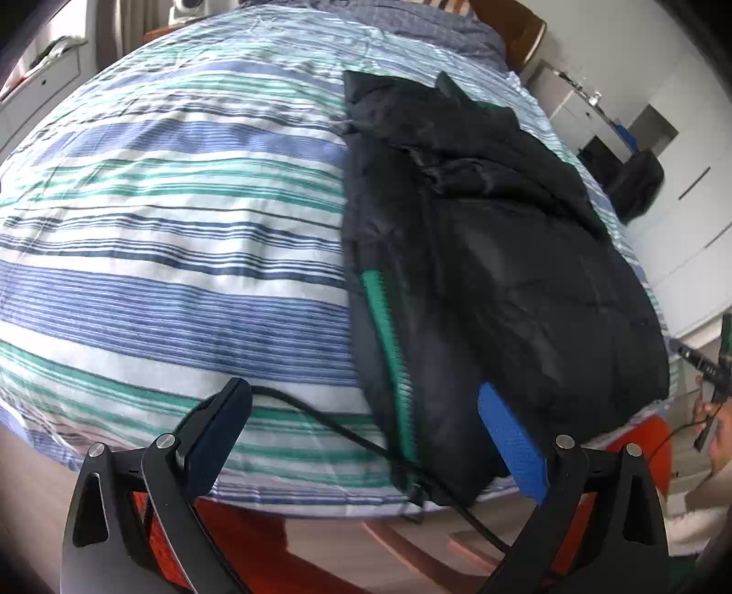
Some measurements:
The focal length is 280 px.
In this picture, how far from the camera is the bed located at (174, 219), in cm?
16.5 cm
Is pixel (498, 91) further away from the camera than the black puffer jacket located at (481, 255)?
Yes
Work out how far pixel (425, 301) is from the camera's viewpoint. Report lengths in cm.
15.5 cm
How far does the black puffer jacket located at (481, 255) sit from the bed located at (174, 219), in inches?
9.1 in
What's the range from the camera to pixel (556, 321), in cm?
17.5 cm
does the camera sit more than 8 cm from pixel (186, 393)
Yes
